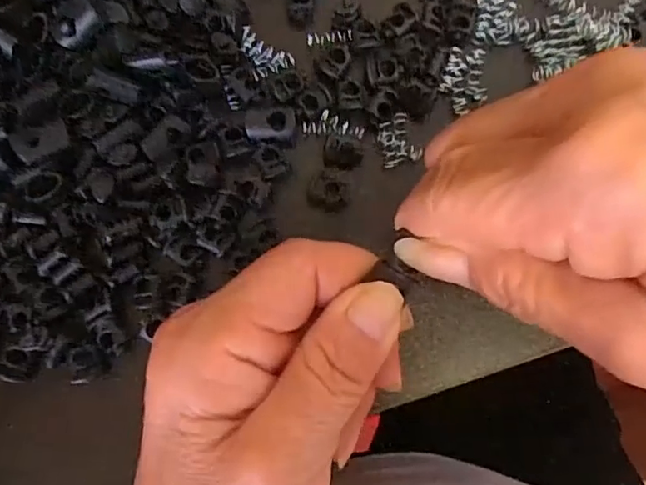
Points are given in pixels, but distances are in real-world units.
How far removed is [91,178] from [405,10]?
14.3 cm

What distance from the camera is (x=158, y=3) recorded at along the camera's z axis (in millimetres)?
222

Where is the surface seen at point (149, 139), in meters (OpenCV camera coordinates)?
(-0.068, -0.040, 0.215)

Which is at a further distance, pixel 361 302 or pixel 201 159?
pixel 201 159

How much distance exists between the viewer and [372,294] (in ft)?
0.510

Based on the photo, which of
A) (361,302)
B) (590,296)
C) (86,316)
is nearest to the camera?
(590,296)

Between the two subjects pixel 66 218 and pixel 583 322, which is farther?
pixel 66 218

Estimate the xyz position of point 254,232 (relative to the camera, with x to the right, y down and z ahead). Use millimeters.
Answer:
(-27, -4, 213)

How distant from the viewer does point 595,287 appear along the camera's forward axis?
119 millimetres

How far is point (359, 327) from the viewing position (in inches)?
6.02

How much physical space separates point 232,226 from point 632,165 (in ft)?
0.481

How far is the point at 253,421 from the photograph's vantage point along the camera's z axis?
0.142 metres

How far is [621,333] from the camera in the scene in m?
0.113

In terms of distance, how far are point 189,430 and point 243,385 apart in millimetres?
17

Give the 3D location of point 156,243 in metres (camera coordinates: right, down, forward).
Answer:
(-0.064, 0.000, 0.211)

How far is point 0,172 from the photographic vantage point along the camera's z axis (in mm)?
210

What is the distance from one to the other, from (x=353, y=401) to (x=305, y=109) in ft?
0.401

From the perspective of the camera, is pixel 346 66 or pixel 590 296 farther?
pixel 346 66

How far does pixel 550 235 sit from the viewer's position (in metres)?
0.114

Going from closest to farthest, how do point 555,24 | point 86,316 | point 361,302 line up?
point 361,302 < point 86,316 < point 555,24

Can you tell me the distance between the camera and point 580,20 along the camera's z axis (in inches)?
8.99

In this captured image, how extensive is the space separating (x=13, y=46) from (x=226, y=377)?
6.28 inches

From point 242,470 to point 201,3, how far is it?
179mm
